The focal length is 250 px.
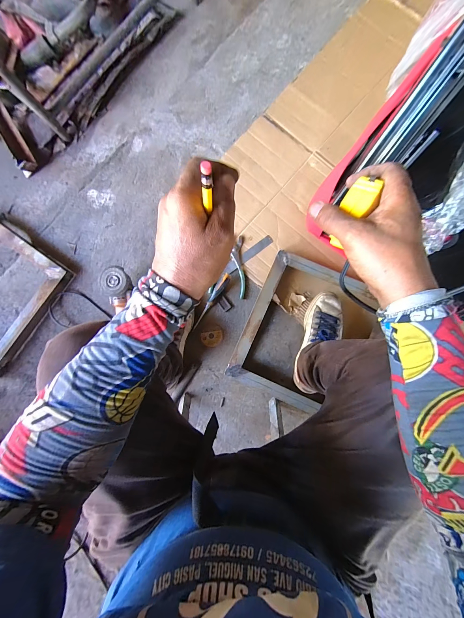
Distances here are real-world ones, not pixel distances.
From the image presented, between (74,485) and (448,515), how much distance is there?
0.306 m

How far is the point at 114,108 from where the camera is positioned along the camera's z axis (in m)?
0.845

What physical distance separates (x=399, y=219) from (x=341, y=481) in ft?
0.967

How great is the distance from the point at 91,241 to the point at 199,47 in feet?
2.495

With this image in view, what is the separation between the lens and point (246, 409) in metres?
0.735

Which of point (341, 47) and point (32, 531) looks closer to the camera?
point (32, 531)

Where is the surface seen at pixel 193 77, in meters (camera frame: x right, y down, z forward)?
(-0.131, -0.785, 0.846)

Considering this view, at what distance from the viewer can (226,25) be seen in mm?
867

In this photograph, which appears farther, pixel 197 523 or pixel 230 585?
pixel 197 523

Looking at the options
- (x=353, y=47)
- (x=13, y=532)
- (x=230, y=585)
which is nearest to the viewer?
(x=13, y=532)

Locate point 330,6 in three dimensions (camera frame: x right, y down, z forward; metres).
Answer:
(0.330, -1.017, 0.842)

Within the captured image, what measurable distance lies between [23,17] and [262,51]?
73.7cm

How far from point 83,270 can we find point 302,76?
96.1 centimetres

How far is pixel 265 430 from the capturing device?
73.0cm

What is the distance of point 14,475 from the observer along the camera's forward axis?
193 millimetres

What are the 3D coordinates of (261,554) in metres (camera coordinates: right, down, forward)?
(0.029, 0.238, 0.243)

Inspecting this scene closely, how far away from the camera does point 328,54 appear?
0.827m

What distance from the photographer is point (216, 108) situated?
32.70 inches

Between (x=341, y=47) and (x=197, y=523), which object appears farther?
(x=341, y=47)

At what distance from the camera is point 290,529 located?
0.308 metres

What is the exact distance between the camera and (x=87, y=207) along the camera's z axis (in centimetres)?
81.2

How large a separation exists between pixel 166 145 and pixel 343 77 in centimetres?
61.2

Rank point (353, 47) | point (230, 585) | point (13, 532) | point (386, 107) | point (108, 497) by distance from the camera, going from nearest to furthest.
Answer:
point (13, 532)
point (230, 585)
point (108, 497)
point (386, 107)
point (353, 47)
